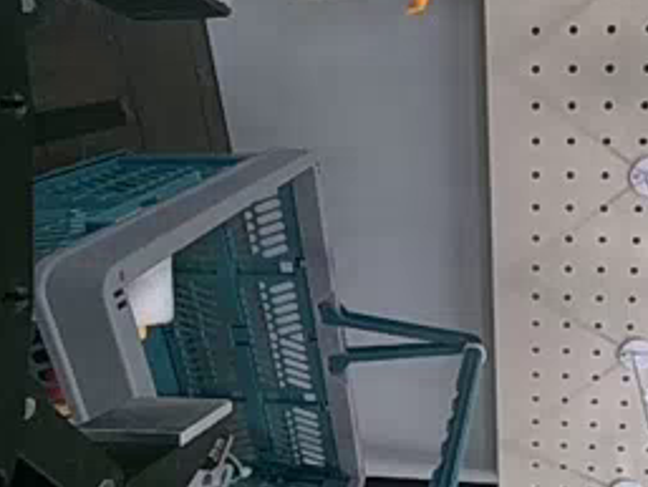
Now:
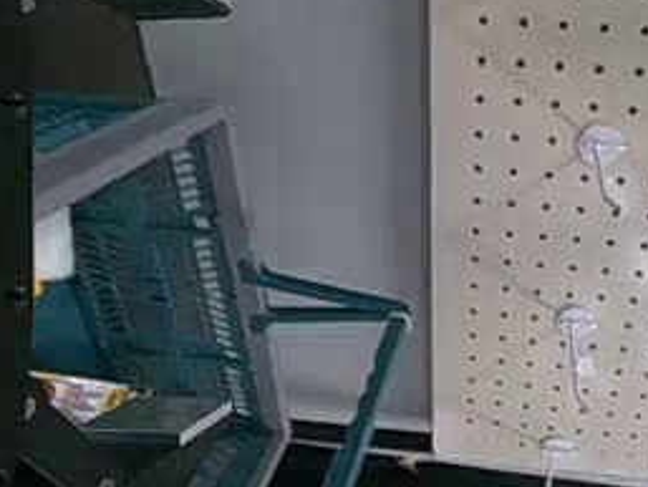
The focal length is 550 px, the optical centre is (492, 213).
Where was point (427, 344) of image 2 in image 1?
[489, 389]
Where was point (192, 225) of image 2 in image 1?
[279, 270]
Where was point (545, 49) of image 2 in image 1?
[594, 91]
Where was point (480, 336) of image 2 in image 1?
[543, 375]
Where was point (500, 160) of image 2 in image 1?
[557, 197]
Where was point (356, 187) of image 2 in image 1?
[418, 235]
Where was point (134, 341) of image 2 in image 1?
[219, 389]
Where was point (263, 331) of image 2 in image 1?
[342, 372]
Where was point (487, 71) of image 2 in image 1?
[542, 115]
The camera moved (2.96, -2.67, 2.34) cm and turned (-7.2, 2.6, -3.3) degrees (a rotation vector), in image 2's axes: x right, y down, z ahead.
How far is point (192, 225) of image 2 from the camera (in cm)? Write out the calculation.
In image 1: (279, 270)
Lens distortion: small
Without the rotation = (279, 270) rotated by (7.2, -2.6, 3.3) degrees = (250, 188)
Disparity in x = 250 - 192 = 58 px
Pixels from centre = 250 - 492 = -242 px
Depth = (focal length × move right - pixels from centre × move ahead) / disparity = (550 × 2.96 - (-242) × 2.34) / 58 = (1628 - (-566.28)) / 58 = 2194.28 / 58 = 37.8 cm
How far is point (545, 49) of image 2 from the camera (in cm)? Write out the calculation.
In image 1: (594, 91)
Lens distortion: small
Without the rotation = (594, 91) rotated by (7.2, -2.6, 3.3) degrees = (581, 23)
Disparity in x = 581 - 545 = 36 px
Pixels from centre = 581 - 492 = 89 px
Depth = (focal length × move right - pixels from centre × move ahead) / disparity = (550 × 2.96 - 89 × 2.34) / 36 = (1628 - 208.26) / 36 = 1419.74 / 36 = 39.4 cm
